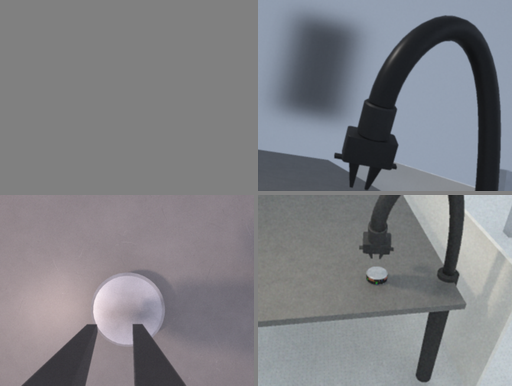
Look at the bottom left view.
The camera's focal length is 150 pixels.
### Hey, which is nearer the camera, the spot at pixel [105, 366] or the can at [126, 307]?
Comparing the spot at pixel [105, 366] and the can at [126, 307], the smaller distance from the camera belongs to the can at [126, 307].

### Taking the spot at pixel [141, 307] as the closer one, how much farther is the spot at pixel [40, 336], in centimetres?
Relative to the camera, the spot at pixel [40, 336] is deeper than the spot at pixel [141, 307] by 4 cm.

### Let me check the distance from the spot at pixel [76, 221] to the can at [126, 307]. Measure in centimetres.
Taking depth into account, the spot at pixel [76, 221] and the can at [126, 307] are 13 cm apart.

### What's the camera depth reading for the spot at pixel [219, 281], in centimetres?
The camera's distance to the spot at pixel [219, 281] comes out to 20 cm.

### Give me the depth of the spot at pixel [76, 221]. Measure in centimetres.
The depth of the spot at pixel [76, 221] is 21 cm.

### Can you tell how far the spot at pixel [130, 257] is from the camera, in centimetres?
Measured from the camera, the spot at pixel [130, 257] is 21 cm away.

